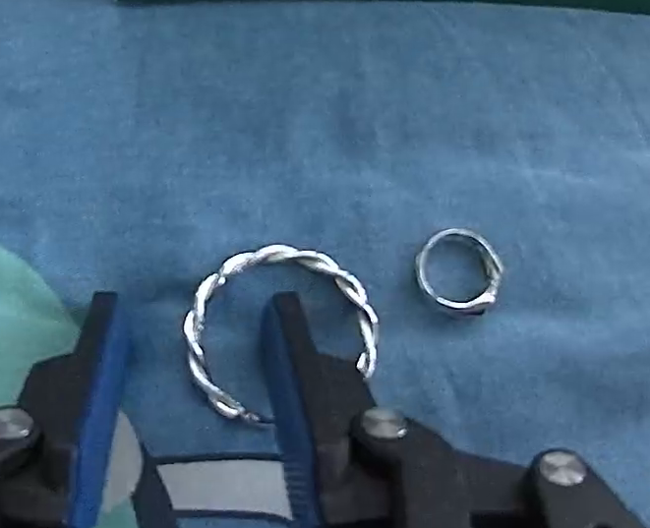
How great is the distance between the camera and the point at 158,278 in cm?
11.9

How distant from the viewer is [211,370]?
116mm

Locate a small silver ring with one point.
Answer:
[459,283]

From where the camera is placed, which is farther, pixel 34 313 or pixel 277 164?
pixel 277 164

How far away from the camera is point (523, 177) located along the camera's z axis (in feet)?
0.48

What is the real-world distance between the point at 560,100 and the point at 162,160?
4.35 inches

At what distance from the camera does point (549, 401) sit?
0.423 ft

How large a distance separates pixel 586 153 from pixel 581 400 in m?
0.07

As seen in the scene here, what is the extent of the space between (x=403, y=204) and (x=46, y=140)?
3.26 inches

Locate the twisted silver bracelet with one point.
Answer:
(200, 312)

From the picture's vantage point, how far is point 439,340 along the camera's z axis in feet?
0.42

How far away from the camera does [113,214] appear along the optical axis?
122mm

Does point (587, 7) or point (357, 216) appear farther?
point (587, 7)

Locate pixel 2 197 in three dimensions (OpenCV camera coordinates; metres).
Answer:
(-0.069, -0.013, 0.117)

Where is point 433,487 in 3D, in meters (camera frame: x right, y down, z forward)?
(0.015, 0.029, 0.074)

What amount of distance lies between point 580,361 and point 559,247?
0.03m

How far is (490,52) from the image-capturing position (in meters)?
0.16

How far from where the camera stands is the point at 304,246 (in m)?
0.13

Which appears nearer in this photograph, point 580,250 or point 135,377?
point 135,377
